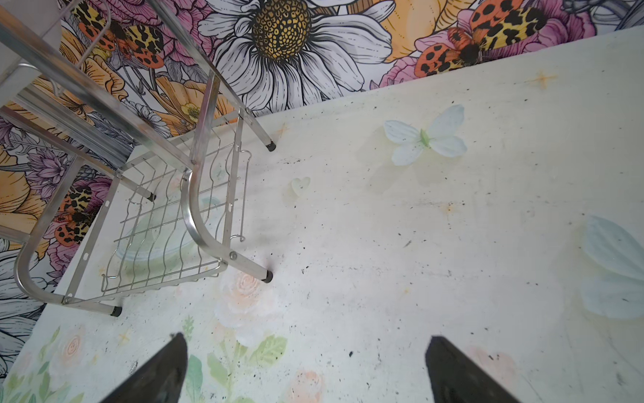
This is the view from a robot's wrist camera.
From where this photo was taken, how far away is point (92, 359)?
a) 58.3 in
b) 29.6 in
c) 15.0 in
c) 15.0 in
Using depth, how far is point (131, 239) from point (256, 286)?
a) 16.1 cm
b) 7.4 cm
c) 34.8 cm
c) 34.8 cm
